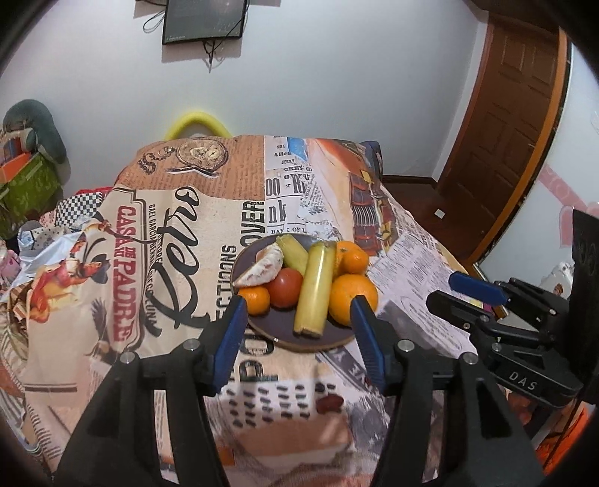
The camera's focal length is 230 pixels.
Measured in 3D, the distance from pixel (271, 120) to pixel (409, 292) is 121 cm.
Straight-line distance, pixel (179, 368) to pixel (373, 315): 8 cm.
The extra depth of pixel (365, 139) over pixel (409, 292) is 116 cm.
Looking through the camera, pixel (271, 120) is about 119 cm away.
